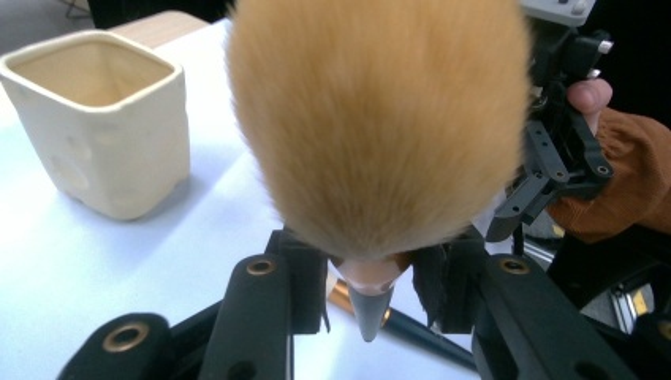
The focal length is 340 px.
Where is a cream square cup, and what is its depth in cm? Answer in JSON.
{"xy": [102, 119], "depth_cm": 19.8}
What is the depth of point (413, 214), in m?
0.06
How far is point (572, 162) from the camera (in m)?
0.20
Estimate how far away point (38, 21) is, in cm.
154.3
